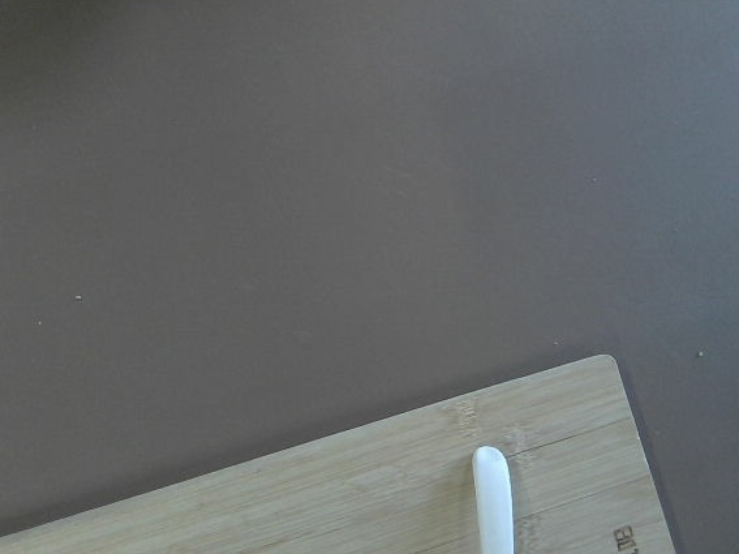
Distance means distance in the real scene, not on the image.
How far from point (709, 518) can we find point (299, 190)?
0.926ft

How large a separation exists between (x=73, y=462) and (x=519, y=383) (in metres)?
0.226

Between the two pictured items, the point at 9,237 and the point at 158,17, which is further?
the point at 158,17

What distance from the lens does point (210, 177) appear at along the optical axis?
1.069 ft

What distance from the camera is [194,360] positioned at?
0.313 m

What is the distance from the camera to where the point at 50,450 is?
0.302 meters

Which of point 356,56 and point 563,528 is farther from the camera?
point 356,56

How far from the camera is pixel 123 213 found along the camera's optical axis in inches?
12.61

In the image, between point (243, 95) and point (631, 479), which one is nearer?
point (631, 479)

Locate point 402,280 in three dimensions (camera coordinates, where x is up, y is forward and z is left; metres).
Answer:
(-0.002, 0.325, -0.018)

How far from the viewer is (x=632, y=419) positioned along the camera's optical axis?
0.307m

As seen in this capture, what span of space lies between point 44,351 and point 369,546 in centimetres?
18.8

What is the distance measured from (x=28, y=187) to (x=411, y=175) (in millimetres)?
200

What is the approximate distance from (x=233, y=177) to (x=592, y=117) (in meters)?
0.204

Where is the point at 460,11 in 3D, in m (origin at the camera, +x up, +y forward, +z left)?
(0.152, 0.347, -0.052)

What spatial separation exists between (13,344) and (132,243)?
76mm

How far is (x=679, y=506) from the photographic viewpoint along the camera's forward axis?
31.8 centimetres

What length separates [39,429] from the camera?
303 millimetres

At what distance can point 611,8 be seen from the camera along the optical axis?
1.162ft

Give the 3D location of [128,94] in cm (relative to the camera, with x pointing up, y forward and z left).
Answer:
(9.7, 32.9, 12.9)

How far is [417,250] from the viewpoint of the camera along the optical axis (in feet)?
1.075
